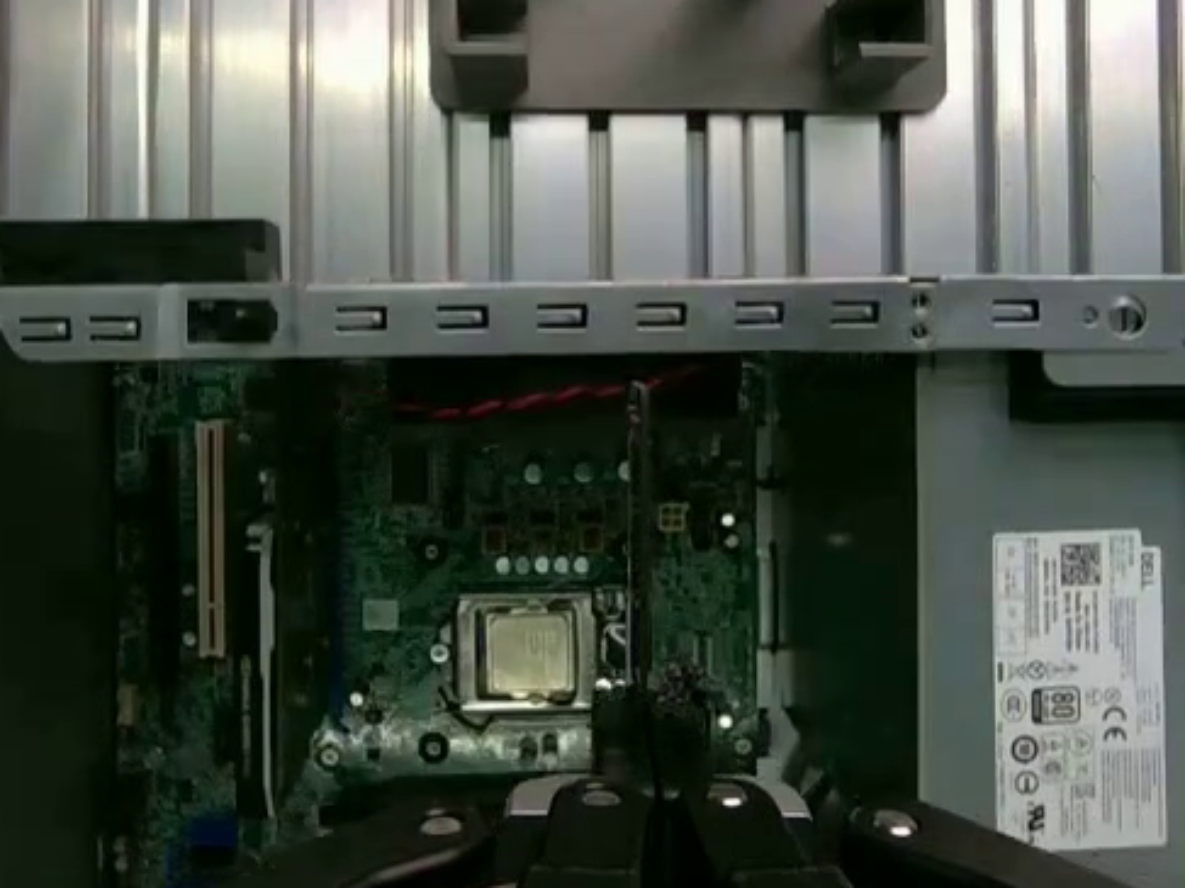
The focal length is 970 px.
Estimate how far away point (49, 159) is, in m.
0.376
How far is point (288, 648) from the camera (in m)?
0.301
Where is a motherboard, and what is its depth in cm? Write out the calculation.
Pixel: (324, 653)
Opposite edges: (118, 636), (757, 636)
Size in pixels = 757 − 118 = 639 px
True size ≈ 24.3 cm
Depth = focal length × true size ÷ size in pixels = 970 × 24.3 ÷ 639 = 36.9 cm
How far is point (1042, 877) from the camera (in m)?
0.101
